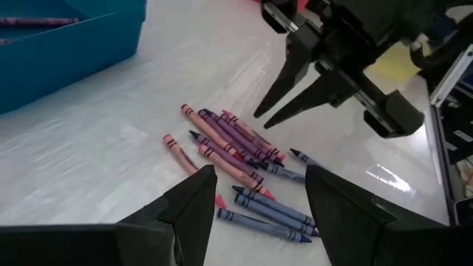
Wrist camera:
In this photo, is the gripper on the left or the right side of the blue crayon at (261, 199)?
left
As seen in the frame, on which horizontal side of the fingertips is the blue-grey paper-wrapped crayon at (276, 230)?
right
